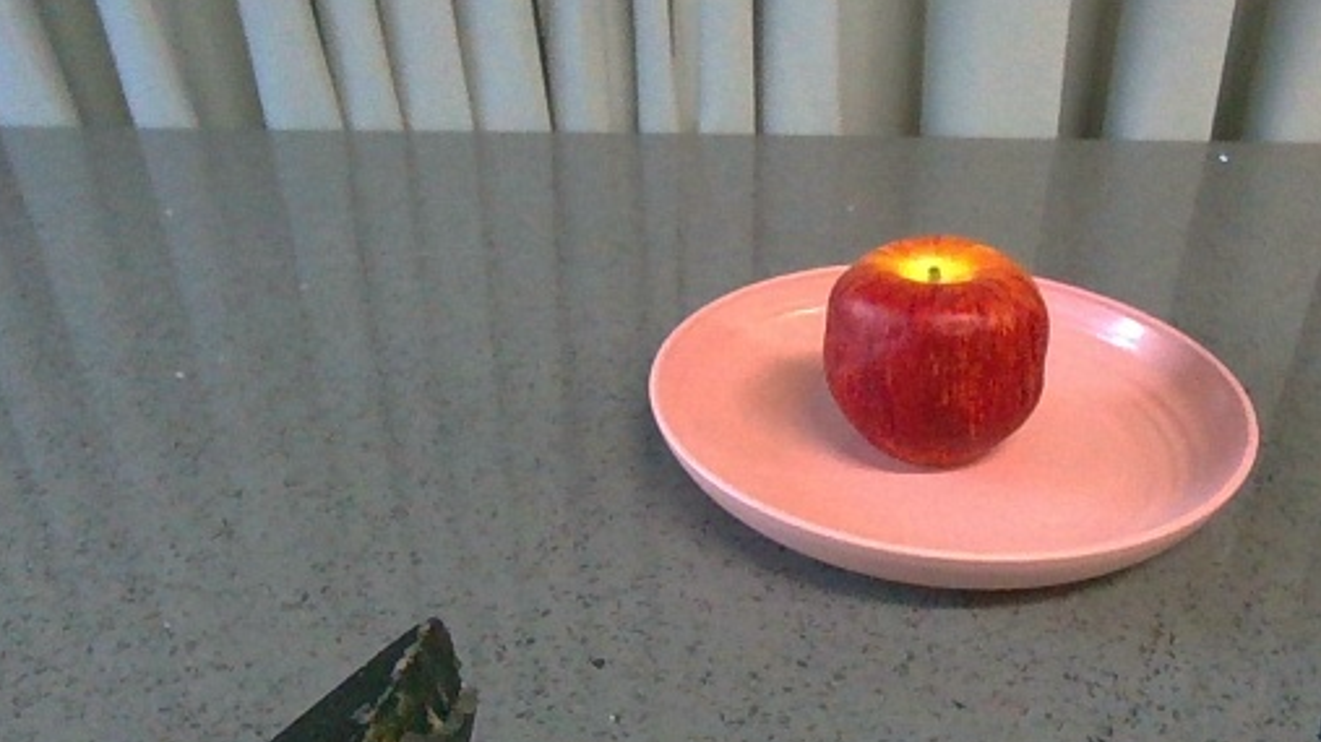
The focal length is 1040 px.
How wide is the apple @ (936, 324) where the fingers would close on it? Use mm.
Roughly 68 millimeters.
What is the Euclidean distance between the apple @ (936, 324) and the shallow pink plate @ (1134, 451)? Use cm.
Around 9.5 centimeters, point to point.
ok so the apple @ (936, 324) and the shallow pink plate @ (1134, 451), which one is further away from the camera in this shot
Looks like the shallow pink plate.
